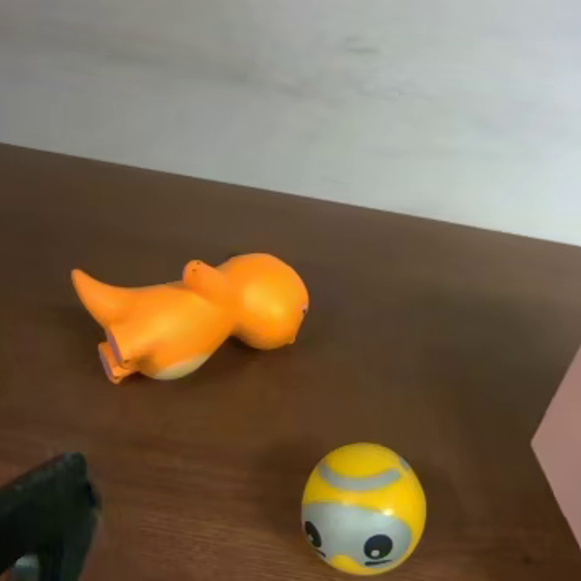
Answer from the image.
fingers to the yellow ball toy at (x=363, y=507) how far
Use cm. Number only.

14.3

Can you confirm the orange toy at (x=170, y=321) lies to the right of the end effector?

no

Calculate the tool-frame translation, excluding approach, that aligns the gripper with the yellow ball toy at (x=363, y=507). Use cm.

right by 0.7, down by 11.0

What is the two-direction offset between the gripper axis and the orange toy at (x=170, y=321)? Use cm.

left by 10.4, down by 7.8

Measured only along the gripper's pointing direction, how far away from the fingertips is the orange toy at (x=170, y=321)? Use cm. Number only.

19.6

